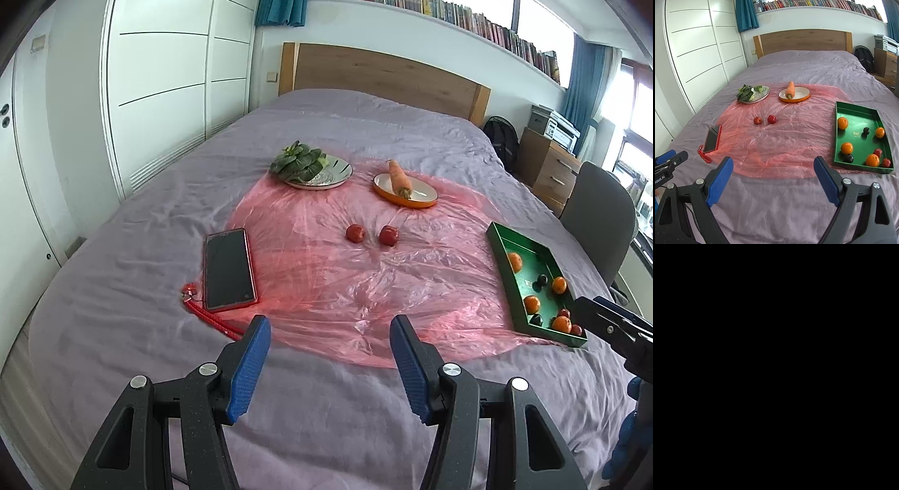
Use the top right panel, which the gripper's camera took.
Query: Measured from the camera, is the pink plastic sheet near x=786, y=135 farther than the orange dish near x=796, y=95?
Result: no
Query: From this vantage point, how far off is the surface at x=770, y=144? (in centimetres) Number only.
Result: 36.8
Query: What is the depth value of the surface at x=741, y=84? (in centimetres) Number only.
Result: 87.9
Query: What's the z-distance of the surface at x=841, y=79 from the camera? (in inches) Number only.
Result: 28.9
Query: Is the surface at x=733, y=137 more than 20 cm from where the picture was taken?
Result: yes
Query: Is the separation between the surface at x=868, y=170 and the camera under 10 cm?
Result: no
